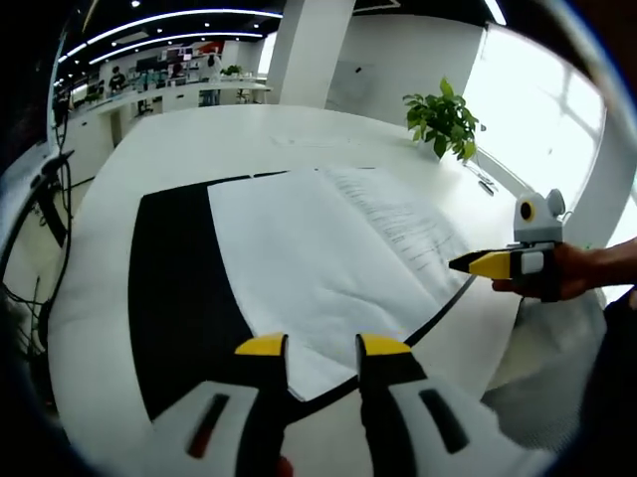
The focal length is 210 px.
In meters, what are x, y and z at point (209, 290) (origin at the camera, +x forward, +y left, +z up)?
(0.168, 0.101, -0.047)

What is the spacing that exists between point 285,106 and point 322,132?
43.2 centimetres

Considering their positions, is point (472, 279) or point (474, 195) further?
point (474, 195)

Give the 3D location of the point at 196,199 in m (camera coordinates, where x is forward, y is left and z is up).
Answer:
(0.251, 0.172, 0.055)

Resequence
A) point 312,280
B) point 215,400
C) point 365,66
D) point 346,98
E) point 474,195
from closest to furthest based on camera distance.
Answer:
point 215,400 < point 312,280 < point 474,195 < point 365,66 < point 346,98

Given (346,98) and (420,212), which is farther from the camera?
(346,98)

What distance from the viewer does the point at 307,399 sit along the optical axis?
0.120 metres

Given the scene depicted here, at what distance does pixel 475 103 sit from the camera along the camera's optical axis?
1.532 meters

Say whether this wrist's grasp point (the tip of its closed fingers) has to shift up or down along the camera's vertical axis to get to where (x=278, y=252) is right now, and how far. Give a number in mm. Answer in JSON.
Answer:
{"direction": "up", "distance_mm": 44}

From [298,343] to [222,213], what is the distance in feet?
0.591

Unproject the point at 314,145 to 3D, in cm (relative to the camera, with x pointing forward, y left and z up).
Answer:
(49.1, 1.7, 23.5)

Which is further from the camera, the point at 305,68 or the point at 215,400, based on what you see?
the point at 305,68

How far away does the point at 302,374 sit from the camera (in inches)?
5.31

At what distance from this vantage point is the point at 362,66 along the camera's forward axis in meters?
2.383

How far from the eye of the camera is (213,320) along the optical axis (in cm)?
14.9

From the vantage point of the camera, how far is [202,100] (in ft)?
10.089

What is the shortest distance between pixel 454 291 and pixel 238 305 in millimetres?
247

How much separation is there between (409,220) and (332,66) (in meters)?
3.055

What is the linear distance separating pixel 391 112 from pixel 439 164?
7.283 ft

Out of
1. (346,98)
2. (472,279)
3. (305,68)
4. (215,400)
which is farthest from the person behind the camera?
(346,98)

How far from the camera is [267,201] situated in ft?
0.899

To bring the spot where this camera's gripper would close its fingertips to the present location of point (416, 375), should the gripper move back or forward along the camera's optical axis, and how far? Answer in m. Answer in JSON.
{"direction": "back", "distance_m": 0.052}

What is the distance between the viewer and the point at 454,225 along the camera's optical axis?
37.5cm

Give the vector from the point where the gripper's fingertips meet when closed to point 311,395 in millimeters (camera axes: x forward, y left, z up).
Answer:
(8, 11, -57)

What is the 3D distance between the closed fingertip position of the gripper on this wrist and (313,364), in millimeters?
48

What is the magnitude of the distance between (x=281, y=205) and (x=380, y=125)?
3.562ft

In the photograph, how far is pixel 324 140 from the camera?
54.4 cm
